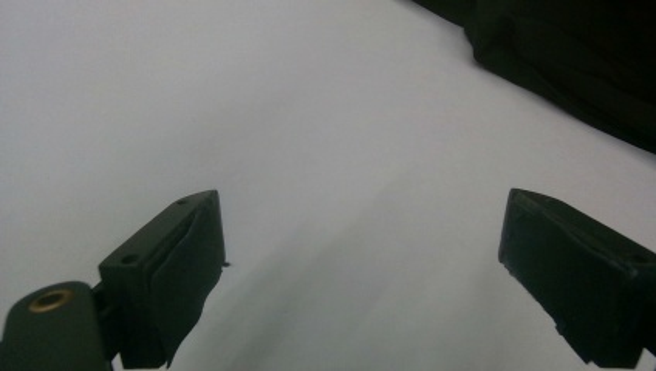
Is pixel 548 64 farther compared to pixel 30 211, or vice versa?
pixel 548 64

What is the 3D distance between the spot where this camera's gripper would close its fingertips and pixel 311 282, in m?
0.039

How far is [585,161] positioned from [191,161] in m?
0.200

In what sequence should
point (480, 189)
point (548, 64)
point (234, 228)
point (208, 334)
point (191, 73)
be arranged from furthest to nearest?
point (548, 64) → point (191, 73) → point (480, 189) → point (234, 228) → point (208, 334)

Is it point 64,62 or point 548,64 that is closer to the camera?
point 64,62

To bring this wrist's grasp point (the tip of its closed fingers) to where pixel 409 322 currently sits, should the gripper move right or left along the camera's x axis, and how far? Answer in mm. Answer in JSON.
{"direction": "right", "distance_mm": 21}

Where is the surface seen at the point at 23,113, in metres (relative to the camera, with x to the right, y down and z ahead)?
(-0.146, -0.035, 0.160)

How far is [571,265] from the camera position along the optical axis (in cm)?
7.1

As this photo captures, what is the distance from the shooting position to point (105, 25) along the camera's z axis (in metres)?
0.197

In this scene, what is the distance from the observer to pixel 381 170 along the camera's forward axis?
162mm

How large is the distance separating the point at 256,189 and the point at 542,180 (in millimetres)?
141

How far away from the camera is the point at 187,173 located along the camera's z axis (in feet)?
0.498

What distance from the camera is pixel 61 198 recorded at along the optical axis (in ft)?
0.459

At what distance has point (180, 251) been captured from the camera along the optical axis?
72 millimetres

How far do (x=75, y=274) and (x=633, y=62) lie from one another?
0.329 m

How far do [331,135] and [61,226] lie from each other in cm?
12.3

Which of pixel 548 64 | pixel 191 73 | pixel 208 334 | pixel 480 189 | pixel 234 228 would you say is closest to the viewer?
pixel 208 334

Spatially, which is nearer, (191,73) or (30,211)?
(30,211)

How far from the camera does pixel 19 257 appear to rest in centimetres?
12.7

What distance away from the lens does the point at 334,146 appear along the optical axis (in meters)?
0.167

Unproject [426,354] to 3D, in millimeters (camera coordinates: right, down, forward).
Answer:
(36, 62, 122)

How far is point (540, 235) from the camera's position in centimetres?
7.9

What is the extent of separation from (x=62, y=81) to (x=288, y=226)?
143 mm

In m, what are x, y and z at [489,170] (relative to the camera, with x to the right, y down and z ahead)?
(0.081, -0.007, 0.167)

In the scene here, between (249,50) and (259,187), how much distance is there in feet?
0.308

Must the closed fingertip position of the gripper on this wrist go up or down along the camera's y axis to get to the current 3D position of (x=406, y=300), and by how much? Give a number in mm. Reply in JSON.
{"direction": "down", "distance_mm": 38}

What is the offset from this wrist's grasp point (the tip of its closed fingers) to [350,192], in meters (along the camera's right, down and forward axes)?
(0.001, -0.004, 0.041)
